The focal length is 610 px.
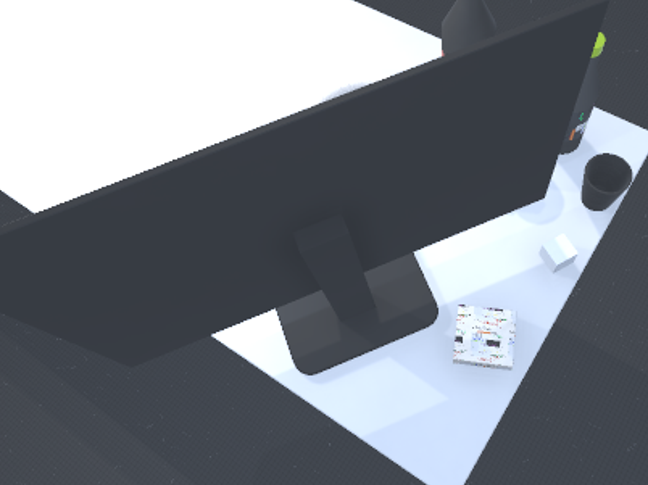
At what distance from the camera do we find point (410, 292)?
880 millimetres

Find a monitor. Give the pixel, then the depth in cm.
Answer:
(284,190), 57.4 cm

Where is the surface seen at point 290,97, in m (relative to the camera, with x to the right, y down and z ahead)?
(-0.056, -0.252, 1.064)

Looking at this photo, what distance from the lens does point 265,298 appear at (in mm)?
782

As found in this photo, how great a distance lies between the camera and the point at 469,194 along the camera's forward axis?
2.356ft

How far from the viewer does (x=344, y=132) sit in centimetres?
52.3

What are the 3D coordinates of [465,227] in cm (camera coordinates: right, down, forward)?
(19.0, -2.0, 80.6)

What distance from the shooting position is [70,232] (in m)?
0.521

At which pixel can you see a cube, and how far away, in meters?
[558, 253], 0.833 meters

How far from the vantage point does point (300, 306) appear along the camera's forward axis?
902mm

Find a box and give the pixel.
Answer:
(484,337)

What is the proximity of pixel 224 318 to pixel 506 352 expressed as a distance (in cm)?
37.3

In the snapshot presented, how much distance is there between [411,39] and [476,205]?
0.445 metres

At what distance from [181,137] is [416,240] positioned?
0.493 m

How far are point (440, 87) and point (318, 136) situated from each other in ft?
0.369

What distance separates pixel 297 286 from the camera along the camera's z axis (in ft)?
2.564

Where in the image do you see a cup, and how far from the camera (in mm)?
(605, 179), 878 mm

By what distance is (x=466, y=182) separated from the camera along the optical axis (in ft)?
2.259
